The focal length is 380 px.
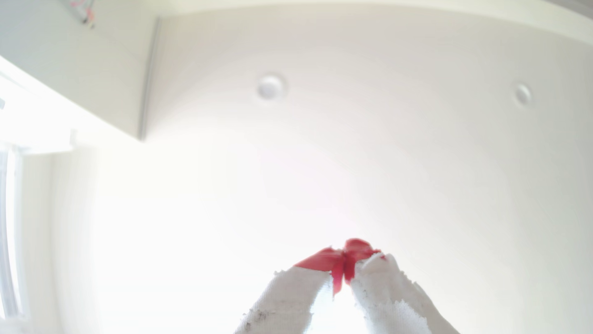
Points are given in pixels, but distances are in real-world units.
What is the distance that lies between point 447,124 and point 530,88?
18.2 centimetres

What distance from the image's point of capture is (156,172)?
1.762ft

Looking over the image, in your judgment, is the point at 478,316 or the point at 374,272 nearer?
the point at 374,272

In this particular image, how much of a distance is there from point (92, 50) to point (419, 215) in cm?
50.5

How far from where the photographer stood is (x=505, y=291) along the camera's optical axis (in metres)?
0.482

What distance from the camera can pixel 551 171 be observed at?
50.0cm

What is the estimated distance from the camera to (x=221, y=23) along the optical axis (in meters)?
0.565

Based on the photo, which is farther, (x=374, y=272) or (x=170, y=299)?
(x=170, y=299)

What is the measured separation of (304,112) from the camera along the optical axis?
534 mm

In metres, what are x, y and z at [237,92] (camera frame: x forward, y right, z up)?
(0.546, -0.110, 0.123)

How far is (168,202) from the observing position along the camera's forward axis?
0.530 m

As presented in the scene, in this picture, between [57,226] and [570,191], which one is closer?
[570,191]

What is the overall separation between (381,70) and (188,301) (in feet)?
1.453

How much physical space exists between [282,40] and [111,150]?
0.330 metres

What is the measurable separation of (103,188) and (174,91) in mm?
199

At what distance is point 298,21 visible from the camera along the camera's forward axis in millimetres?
556

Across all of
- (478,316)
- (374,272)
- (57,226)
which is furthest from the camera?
(57,226)

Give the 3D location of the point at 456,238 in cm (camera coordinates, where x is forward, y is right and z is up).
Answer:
(50.0, 20.4, -8.9)

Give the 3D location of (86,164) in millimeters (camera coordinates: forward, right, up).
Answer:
(550, -388, 19)

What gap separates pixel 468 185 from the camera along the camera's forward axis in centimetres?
50.8

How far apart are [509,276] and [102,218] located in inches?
25.49

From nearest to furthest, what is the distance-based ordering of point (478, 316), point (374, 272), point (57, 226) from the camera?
point (374, 272)
point (478, 316)
point (57, 226)

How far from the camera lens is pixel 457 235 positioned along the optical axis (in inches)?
19.69
